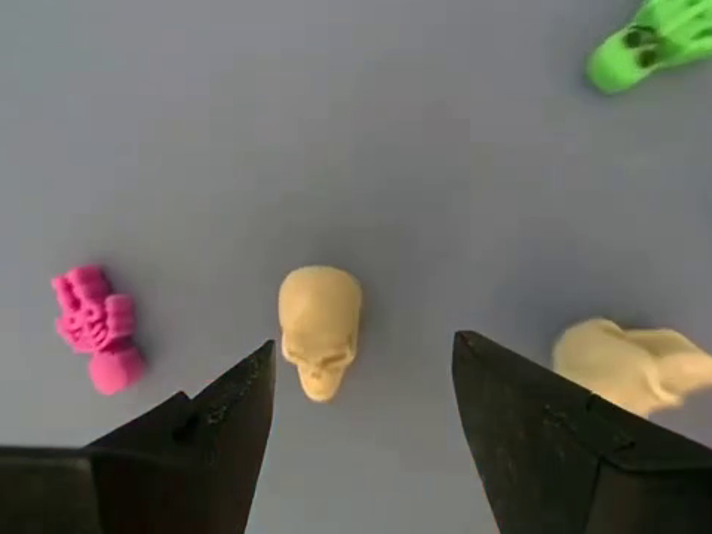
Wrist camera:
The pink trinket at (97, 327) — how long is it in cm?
approximately 3.5 cm
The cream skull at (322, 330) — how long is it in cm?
approximately 3.4 cm
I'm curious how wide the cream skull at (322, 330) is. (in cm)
approximately 1.9 cm
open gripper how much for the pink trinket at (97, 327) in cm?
approximately 1.9 cm
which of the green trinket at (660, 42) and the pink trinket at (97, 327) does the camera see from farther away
the pink trinket
